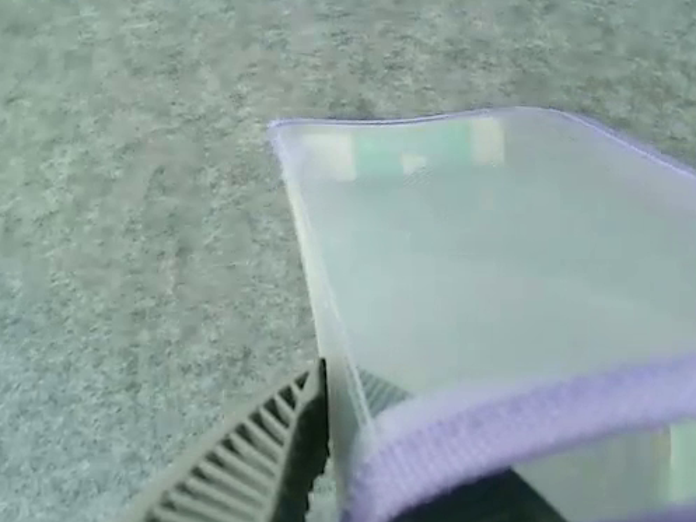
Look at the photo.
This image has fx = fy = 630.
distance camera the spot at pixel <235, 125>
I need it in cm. 29.0 centimetres.
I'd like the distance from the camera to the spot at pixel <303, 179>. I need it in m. 0.278 metres.
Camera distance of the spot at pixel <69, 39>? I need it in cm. 30.6 centimetres.
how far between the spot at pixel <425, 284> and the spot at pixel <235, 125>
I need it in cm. 12.1 centimetres.
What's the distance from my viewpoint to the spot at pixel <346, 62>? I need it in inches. 11.6 inches.
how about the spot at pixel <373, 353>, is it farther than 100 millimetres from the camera Yes.
